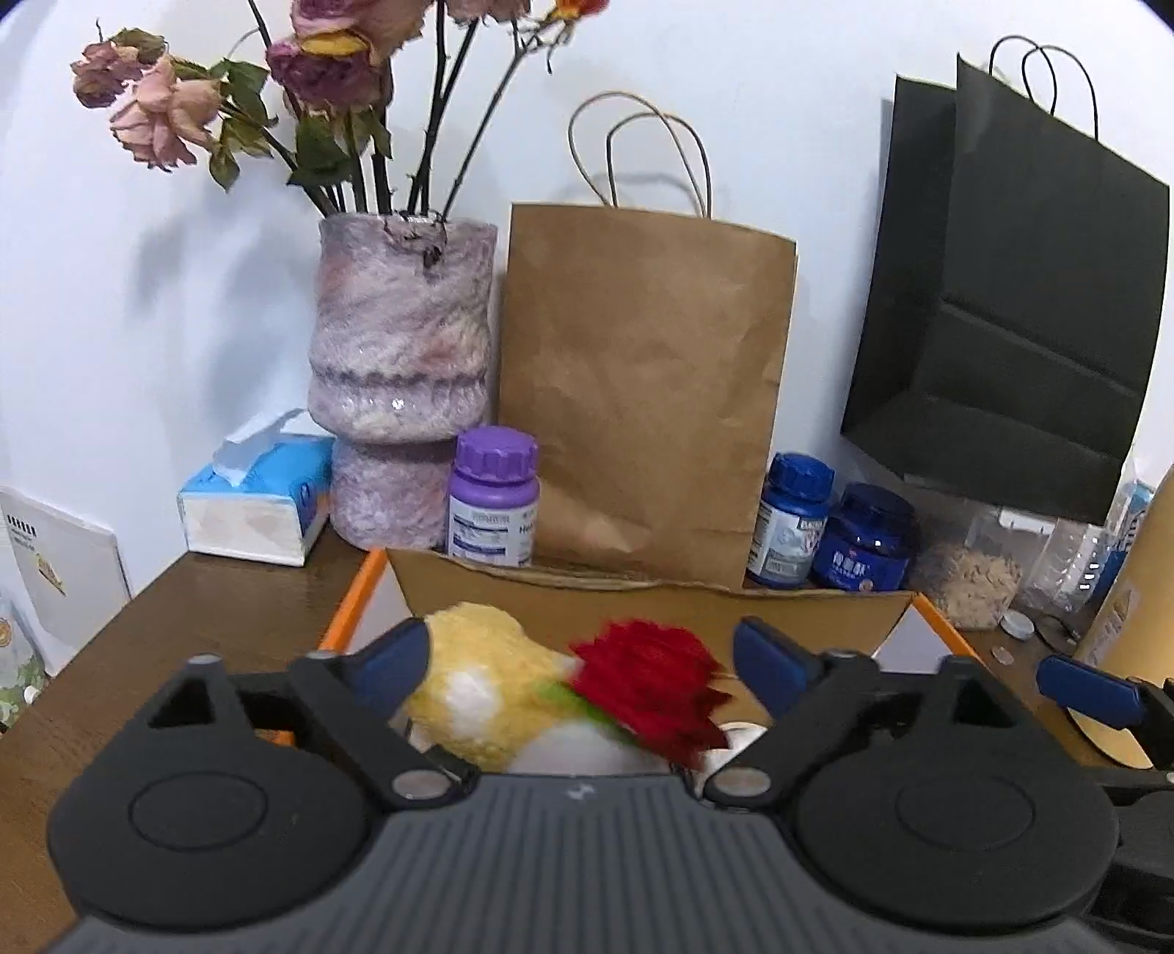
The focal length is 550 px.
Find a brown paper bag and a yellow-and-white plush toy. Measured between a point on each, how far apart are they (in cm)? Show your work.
Brown paper bag: pixel (646, 326), depth ≈ 35.5 cm
Yellow-and-white plush toy: pixel (483, 700), depth ≈ 17.3 cm
Difference across the image ≈ 19.5 cm
Depth difference = 35.5 − 17.3 = 18.2 cm
Total distance = √(difference across the image² + depth difference²) = √(19.5² + 18.2²) = 26.7 cm
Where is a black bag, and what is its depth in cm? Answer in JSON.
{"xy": [1004, 359], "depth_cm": 29.8}
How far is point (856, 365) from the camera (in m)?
0.415
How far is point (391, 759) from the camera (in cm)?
6.4
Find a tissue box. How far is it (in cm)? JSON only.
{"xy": [271, 518], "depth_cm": 33.8}
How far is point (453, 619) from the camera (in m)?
0.198
